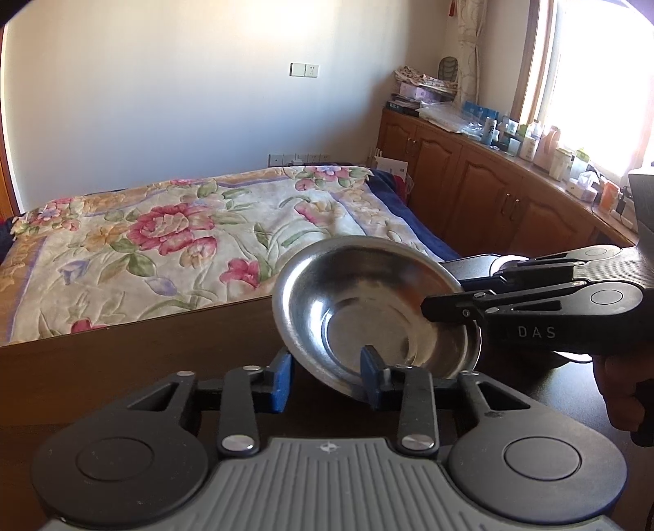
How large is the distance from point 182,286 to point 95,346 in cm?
45.0

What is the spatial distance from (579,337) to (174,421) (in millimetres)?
144

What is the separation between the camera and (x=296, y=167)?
1101mm

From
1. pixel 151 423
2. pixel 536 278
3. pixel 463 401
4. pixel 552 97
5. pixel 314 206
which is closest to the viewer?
pixel 151 423

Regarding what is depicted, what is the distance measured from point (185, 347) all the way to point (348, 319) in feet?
0.351

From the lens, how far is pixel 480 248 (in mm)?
1282

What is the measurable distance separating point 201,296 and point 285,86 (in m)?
1.414

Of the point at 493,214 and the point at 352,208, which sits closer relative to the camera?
the point at 352,208

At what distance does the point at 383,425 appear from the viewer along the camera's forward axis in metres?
0.157

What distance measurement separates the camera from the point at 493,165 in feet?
3.653

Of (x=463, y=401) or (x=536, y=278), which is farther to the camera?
(x=536, y=278)

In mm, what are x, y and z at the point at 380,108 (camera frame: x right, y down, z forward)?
(311, -1128, 1709)

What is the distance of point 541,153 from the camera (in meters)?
1.053

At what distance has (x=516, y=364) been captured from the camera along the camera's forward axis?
203 mm

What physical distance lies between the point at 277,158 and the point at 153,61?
3.154 ft

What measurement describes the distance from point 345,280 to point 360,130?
1.852 metres

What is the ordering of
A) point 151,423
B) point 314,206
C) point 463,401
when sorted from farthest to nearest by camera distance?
point 314,206
point 463,401
point 151,423

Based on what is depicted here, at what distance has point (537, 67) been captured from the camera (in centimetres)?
101.8

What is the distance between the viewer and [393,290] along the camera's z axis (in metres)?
0.212

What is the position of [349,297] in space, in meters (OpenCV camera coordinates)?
(0.012, 0.008, 0.206)

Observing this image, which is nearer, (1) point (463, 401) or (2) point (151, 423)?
(2) point (151, 423)

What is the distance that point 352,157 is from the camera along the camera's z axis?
1.883 metres

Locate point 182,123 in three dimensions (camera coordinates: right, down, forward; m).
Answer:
(-0.801, -0.862, 1.328)
